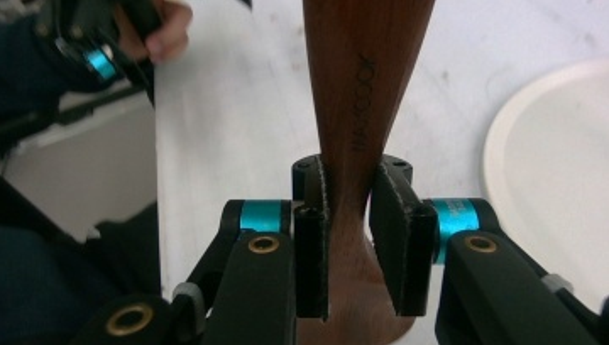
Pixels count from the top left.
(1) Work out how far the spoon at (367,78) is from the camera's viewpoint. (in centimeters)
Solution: The depth is 7 cm.
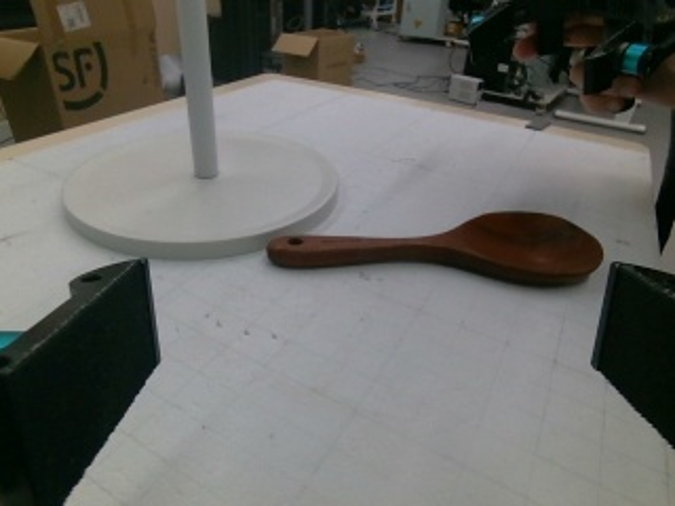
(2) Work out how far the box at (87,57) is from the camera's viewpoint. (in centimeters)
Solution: The depth is 161 cm.
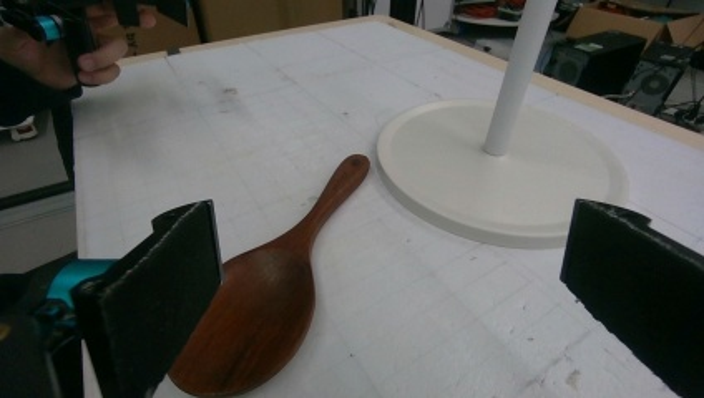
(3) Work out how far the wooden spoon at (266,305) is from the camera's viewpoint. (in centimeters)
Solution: The depth is 19 cm.
